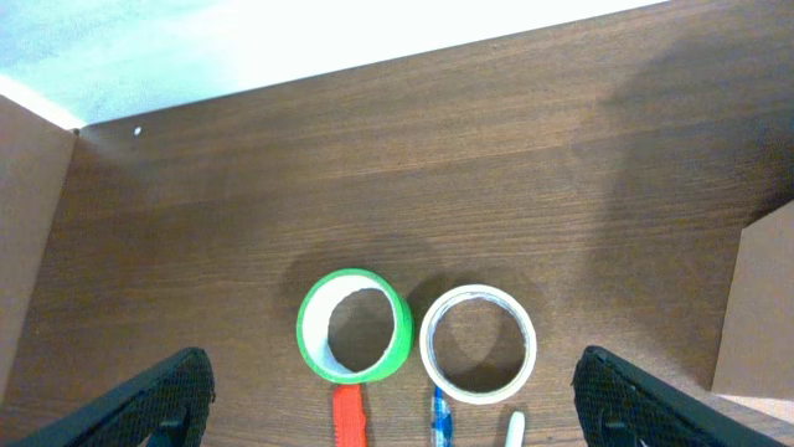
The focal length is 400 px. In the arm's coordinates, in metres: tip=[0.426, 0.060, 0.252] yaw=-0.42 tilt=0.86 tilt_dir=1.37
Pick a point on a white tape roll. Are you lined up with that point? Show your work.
White tape roll: at (478, 344)
Spot straight below the gripper: (473, 380)
Gap right in the image ~ 0.006 m
Gap up in the image ~ 0.029 m
Image right, in the arm's axes = (cos(yaw), sin(yaw)) = (cos(-0.42), sin(-0.42)) = (0.913, -0.408)
Image up, in the arm's axes = (-sin(yaw), cos(yaw)) = (0.408, 0.913)
Move = gap right * image right + gap up * image up = 0.006 * (0.913, -0.408) + 0.029 * (0.408, 0.913) = (0.017, 0.024) m
Goal = tip + move = (0.426, 0.060) + (0.017, 0.024) = (0.443, 0.084) m
Length of the move = sqrt(0.017**2 + 0.024**2) = 0.029 m
Lined up (within 0.02 m)? 0.029 >= 0.02, so no
